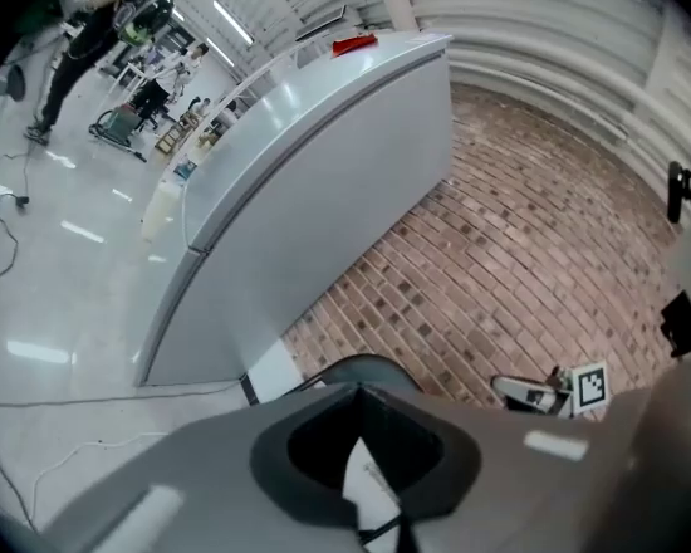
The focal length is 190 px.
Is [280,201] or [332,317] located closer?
[280,201]

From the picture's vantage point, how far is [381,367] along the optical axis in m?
0.490

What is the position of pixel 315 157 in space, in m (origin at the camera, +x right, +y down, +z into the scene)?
(-0.068, -0.269, 0.393)

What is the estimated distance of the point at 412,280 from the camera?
2.384ft

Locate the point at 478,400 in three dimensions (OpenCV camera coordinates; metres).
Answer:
(0.454, 0.421, 0.488)

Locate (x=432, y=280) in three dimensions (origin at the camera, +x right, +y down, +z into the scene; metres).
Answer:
(0.338, 0.014, 0.692)

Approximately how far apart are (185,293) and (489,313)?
94.2cm

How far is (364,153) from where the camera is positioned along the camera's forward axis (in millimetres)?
454

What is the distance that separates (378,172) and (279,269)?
41.8 cm

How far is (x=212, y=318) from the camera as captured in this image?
52.0 centimetres

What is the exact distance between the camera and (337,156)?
1.376ft

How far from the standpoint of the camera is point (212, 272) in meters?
0.427

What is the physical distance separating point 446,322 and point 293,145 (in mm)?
700

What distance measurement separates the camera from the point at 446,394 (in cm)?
54.1

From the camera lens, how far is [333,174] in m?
0.450

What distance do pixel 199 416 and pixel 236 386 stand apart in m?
0.272

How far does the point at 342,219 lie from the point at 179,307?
53.3 centimetres

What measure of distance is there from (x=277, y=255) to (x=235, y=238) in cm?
13.5

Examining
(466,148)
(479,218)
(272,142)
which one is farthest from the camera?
(466,148)

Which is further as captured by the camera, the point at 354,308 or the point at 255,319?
the point at 354,308

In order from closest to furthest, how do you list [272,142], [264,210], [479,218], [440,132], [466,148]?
[272,142] → [264,210] → [440,132] → [479,218] → [466,148]

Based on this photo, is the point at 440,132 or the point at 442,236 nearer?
the point at 440,132

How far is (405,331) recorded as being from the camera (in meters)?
0.678
